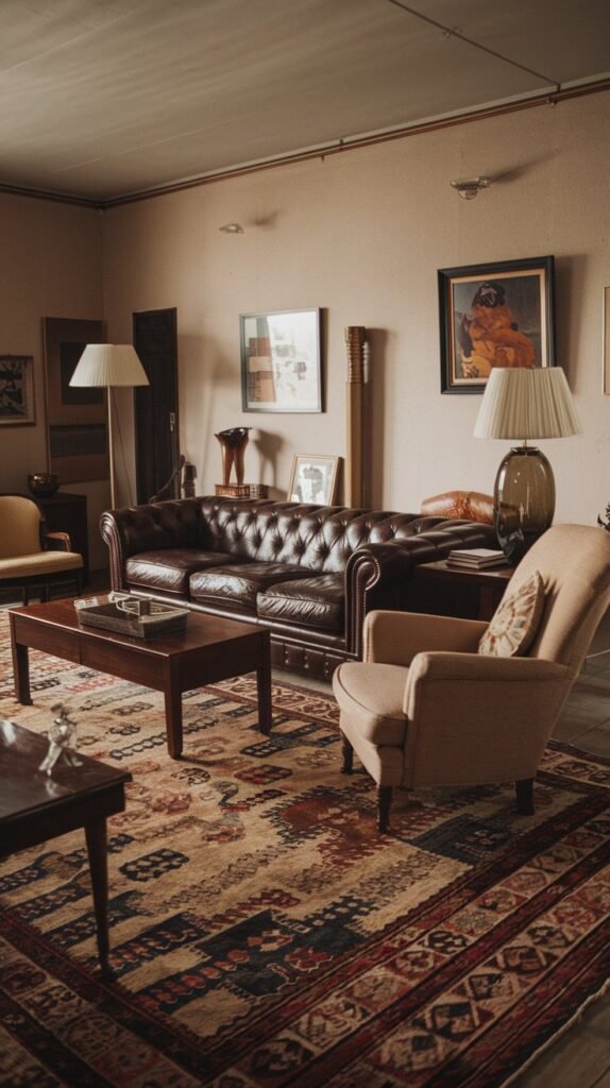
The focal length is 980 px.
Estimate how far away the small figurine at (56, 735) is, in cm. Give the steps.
Edge pixels: (63, 704), (48, 777)
Physical size ≈ 19.4 cm
Size in the image = √((63 − 48)² + (777 − 704)²) = 75 px
Depth = focal length × physical size ÷ size in the image = 980 × 19.4 ÷ 75 = 253.5 cm
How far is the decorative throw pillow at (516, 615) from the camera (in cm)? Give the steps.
Edge pixels: (537, 572), (493, 657)
Physical size ≈ 33.7 cm
Size in the image = √((537 − 493)² + (657 − 572)²) = 96 px
Depth = focal length × physical size ÷ size in the image = 980 × 33.7 ÷ 96 = 344.0 cm
